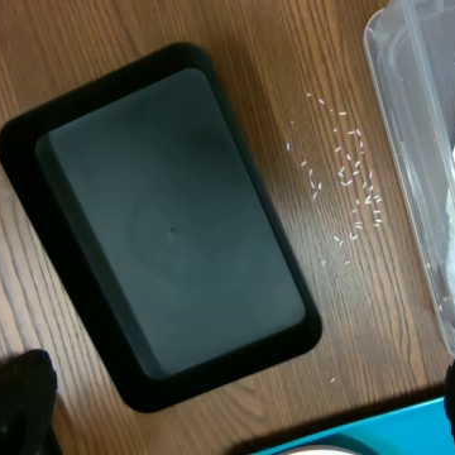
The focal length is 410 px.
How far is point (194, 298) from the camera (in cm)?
38.1
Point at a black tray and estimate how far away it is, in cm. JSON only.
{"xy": [127, 159], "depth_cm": 36.2}
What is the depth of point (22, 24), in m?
0.348
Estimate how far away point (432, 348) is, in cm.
38.6
